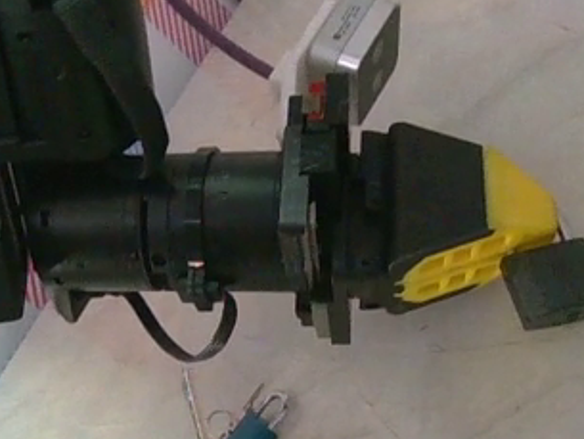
1. Please tell me the depth of the point at [299, 298] as seen from the camera. A rough figure will do.
approx. 302mm
2. distance the point at [560, 347] and the point at [301, 349]
A rough figure will do.
approx. 148mm
3. How far is the point at [475, 169] from me, looking through this camera? A rough figure will do.
approx. 280mm
4. In this photo, does the point at [424, 77] lie less than 1000mm from the point the shot was taken from? Reply YES or NO.
YES
